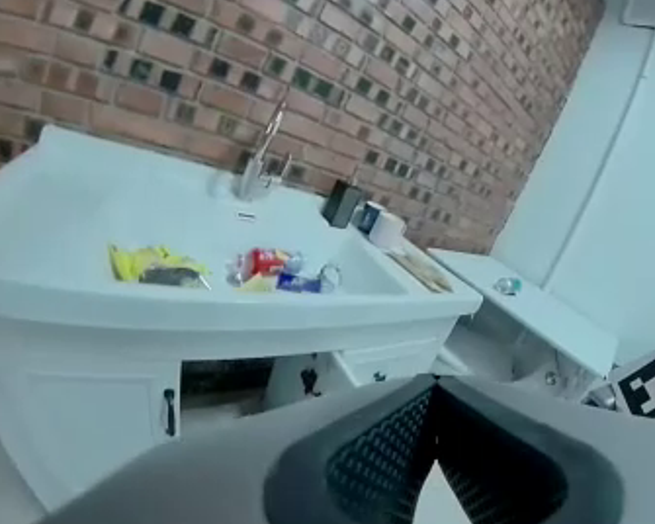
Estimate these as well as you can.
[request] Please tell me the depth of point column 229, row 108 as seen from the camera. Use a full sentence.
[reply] Point column 229, row 108 lies at roughly 70.3 cm from the camera.
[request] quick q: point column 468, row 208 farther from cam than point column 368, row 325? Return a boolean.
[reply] True
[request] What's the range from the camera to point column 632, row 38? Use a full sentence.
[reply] From the viewpoint of this photo, point column 632, row 38 is 73.0 cm away.
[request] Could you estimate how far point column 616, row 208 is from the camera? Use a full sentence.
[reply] The distance from the camera to point column 616, row 208 is 90.2 cm.
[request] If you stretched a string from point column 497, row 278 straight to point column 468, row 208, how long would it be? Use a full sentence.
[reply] In the real scene, point column 497, row 278 and point column 468, row 208 are separated by 36.3 cm, point to point.
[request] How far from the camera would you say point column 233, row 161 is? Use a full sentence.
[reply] The scene depth at point column 233, row 161 is 77.9 cm.
